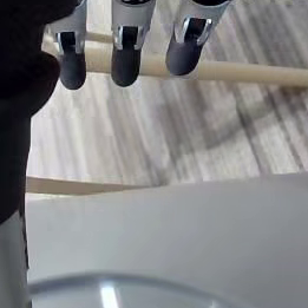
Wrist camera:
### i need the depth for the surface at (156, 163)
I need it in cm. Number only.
81.0

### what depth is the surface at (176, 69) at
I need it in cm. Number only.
18.8

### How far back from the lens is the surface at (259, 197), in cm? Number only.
31.5

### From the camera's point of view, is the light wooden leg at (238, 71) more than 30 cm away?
Yes.

